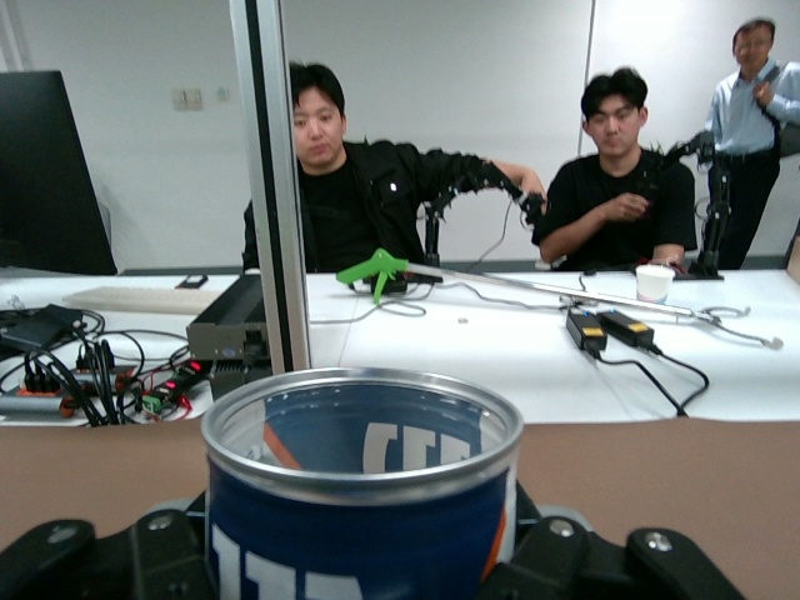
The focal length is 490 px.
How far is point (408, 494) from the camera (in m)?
0.084
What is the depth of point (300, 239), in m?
0.515
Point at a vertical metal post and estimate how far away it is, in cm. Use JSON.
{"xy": [256, 21], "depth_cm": 42.1}
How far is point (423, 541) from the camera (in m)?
0.087
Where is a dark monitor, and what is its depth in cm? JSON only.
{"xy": [51, 221], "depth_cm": 78.2}
